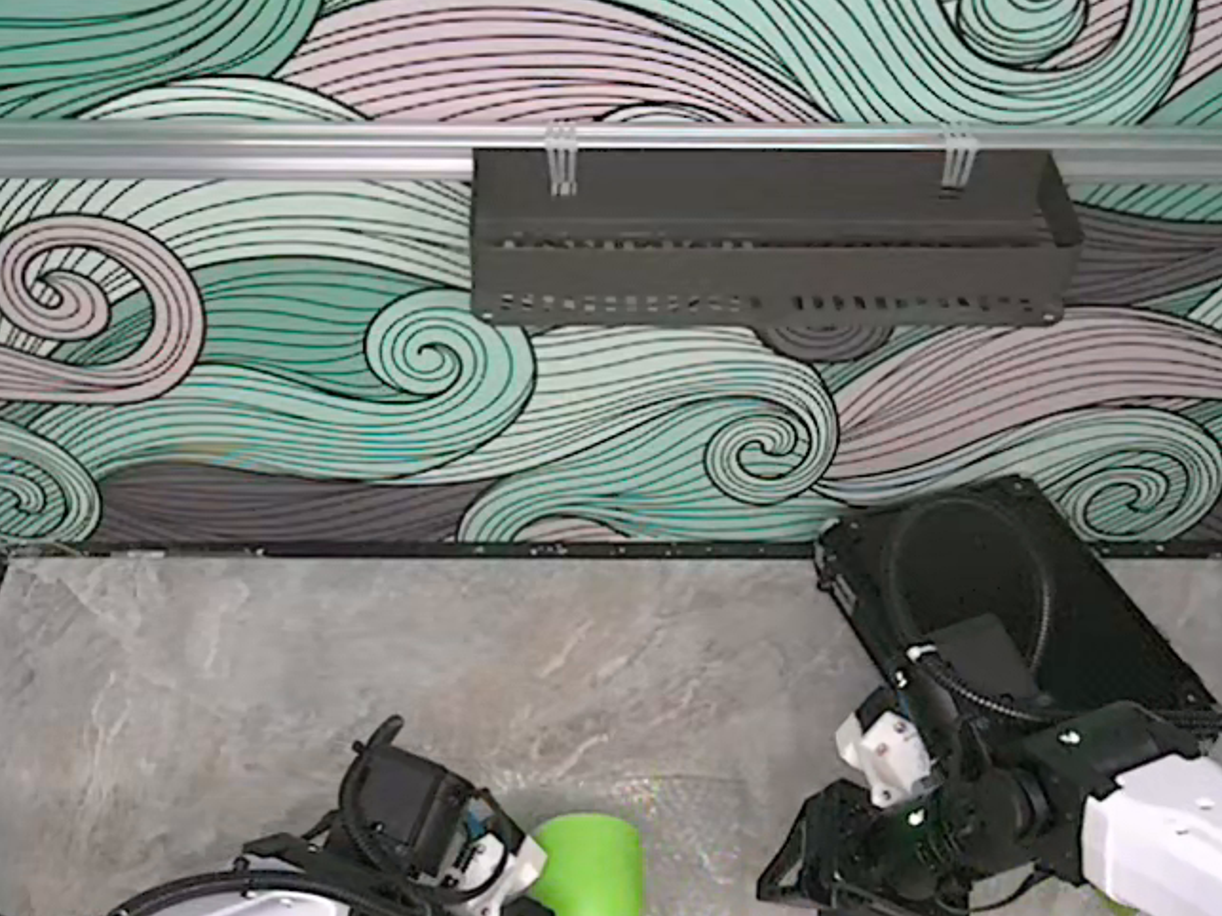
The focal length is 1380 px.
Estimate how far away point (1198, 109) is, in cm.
96.8
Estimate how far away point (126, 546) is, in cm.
127.6
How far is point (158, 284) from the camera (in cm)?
108.5
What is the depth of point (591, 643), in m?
1.178
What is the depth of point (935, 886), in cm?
75.1
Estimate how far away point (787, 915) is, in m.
1.004
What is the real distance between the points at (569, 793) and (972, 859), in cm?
41.1
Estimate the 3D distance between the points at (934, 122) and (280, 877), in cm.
69.7
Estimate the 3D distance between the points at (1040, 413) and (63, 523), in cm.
87.5
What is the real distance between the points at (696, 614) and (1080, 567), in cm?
32.5
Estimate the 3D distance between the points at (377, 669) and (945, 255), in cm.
55.4
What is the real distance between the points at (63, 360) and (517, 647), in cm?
44.2
